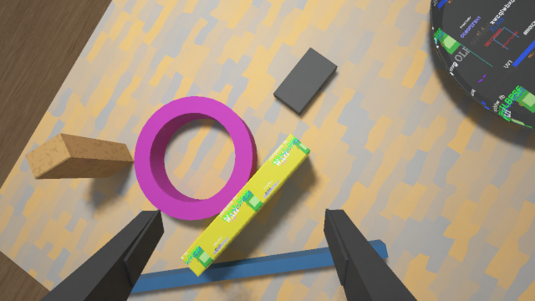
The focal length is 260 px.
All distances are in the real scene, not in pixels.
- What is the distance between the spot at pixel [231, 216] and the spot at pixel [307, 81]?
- About 13.0cm
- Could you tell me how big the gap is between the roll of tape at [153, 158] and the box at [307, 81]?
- About 3.6cm
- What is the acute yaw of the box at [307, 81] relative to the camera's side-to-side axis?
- About 51°
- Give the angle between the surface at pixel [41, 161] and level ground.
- About 0°
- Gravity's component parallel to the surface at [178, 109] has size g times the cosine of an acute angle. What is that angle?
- About 89°
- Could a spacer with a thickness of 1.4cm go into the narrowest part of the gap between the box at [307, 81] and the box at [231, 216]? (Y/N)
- Y
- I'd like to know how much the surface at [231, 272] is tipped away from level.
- About 0°
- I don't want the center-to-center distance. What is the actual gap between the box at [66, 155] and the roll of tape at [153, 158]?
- About 1.6cm
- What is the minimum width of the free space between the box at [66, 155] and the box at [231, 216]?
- About 10.3cm
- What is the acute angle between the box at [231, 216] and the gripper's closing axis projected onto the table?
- About 48°
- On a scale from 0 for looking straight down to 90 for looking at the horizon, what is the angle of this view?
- About 9°
